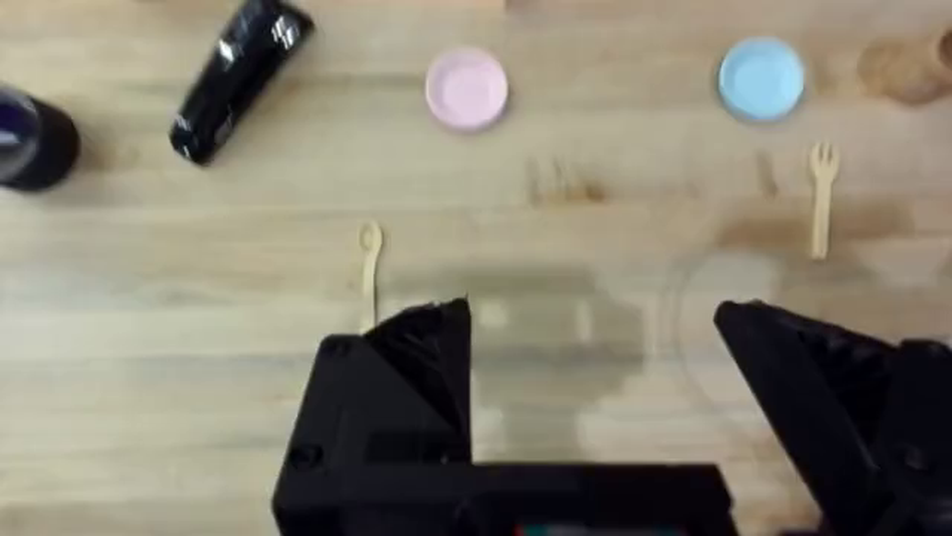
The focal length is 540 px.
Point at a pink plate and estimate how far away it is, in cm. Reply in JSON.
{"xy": [467, 84], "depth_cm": 52.8}
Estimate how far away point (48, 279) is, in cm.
52.9
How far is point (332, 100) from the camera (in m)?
0.536
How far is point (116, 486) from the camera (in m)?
0.516
